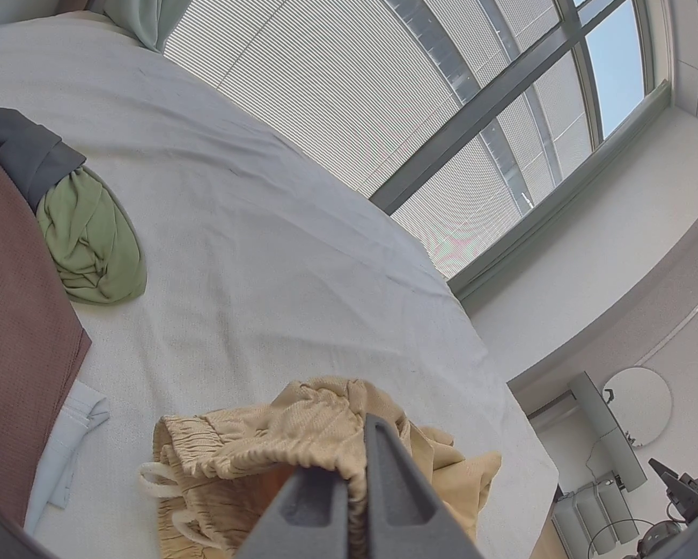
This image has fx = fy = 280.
<question>So is pixel [193, 124] further from the camera than 8.2 in, would you say?</question>
<answer>Yes</answer>
<question>Pixel [176, 159]: less than 30 in from camera?</question>
<answer>Yes</answer>
<question>Depth difference? pixel [380, 84] vs. pixel [293, 197]. Reply in plain English.</question>
<answer>With pixel [293, 197] set to zero depth, pixel [380, 84] sits at 16.7 in.</answer>
